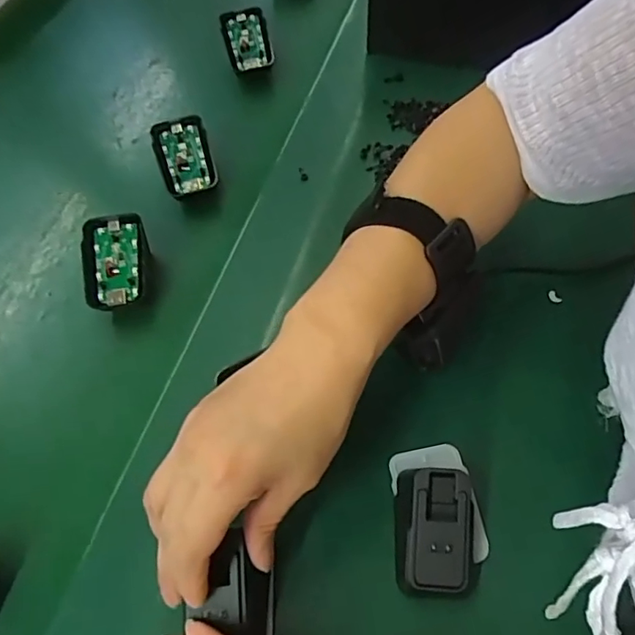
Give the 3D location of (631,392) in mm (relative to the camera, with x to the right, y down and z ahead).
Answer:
(139, 33, 237)

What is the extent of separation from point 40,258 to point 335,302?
0.287 m

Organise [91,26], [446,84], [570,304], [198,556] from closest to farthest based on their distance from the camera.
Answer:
1. [198,556]
2. [570,304]
3. [446,84]
4. [91,26]

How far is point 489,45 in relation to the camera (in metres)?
0.594

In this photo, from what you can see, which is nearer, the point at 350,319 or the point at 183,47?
the point at 350,319

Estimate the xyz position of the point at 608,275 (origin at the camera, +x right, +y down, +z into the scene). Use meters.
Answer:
(0.217, -0.031, 0.405)

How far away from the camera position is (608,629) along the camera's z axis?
20.4 cm

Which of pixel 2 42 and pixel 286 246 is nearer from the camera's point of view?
pixel 286 246

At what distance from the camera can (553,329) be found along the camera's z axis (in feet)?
1.243

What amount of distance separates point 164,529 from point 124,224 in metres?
0.240

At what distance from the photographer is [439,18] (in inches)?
21.70

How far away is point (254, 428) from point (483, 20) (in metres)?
0.519

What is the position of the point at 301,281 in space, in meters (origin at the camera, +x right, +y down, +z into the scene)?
(-0.012, -0.028, 0.440)

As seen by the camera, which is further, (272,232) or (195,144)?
(272,232)

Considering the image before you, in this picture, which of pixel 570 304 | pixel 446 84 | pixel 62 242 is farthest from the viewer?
pixel 446 84

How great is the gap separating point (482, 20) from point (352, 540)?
0.522 metres

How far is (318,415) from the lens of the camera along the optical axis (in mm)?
248

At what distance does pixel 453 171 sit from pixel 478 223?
3.3cm

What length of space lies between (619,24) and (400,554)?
28.0cm

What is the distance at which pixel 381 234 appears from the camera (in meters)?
0.290

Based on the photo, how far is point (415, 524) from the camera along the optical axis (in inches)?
11.14

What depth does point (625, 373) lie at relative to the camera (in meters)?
0.245

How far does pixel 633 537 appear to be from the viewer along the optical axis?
191 millimetres
